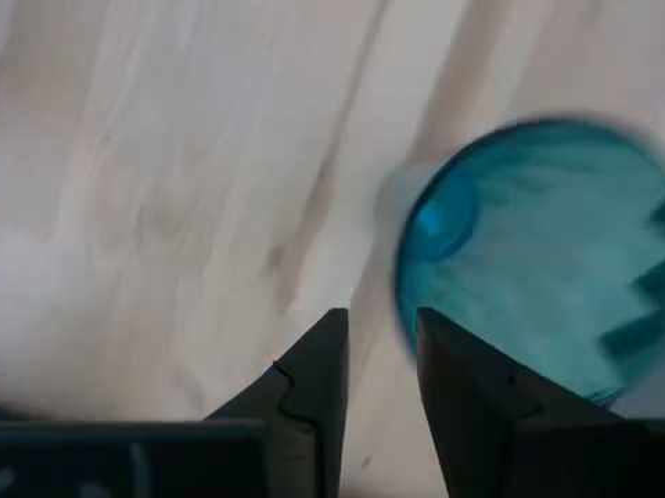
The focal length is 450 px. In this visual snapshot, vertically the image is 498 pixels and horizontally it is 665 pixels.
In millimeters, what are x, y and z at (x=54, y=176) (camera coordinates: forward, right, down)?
(268, -164, -43)

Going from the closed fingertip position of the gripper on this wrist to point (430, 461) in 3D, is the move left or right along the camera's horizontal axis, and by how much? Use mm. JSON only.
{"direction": "right", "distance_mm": 58}

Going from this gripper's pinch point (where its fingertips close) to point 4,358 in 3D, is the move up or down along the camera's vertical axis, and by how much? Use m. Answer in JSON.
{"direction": "down", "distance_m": 0.050}

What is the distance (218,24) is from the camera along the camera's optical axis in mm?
256

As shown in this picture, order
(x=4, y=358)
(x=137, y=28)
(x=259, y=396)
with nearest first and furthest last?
1. (x=259, y=396)
2. (x=137, y=28)
3. (x=4, y=358)

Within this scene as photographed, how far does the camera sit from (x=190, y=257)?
28.1 centimetres

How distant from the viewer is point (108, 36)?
0.254m

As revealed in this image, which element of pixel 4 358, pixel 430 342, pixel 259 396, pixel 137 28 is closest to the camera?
pixel 259 396

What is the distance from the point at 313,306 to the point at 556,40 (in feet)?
0.724

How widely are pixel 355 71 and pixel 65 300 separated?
0.746ft

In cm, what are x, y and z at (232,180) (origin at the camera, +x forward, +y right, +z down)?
(27.3, -6.1, -4.1)

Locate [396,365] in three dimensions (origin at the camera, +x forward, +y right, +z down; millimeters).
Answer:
(302, 44, 79)

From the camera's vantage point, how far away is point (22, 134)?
0.860 ft

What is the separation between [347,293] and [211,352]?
0.097 meters

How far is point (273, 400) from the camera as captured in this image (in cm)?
6.3

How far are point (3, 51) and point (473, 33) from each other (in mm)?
268

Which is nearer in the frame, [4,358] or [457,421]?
[457,421]

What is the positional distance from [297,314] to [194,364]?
0.075m

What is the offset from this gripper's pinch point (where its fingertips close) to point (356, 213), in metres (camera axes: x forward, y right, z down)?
(0.172, 0.003, -0.042)

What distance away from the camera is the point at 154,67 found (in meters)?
0.259

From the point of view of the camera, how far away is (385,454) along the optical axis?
1.034 ft

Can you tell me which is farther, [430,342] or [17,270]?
[17,270]

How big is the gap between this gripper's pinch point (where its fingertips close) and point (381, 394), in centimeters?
21.4

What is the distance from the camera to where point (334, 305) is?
0.292 m

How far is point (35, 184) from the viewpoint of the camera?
0.268 metres

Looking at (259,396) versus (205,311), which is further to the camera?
(205,311)

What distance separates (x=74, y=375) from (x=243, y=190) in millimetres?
165
